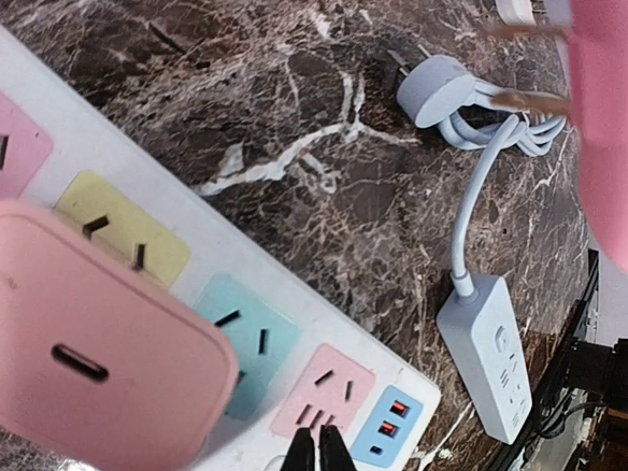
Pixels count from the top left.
Operator: Straight-line distance, the point at (158, 350) to the point at (542, 240) in cm?
Robot: 35.0 cm
Operator: Of the two, the point at (542, 240) and the point at (285, 66), which one is farther back?
Robot: the point at (542, 240)
Operator: The point at (129, 104) — depth in cm?
Robot: 10.1 cm
Operator: Estimate the distance from the camera to the point at (120, 141). Report lengths in cm.
Robot: 7.5 cm
Operator: Looking at this photo, is the point at (158, 350) farther from the camera than the point at (273, 59)?
Robot: no
Operator: Estimate how far from the lens the point at (138, 342) is. Report lengths in cm.
Robot: 4.1 cm
Operator: Quick check: how far is the point at (273, 59) from the point at (129, 104) in cm?
Robot: 5.8 cm
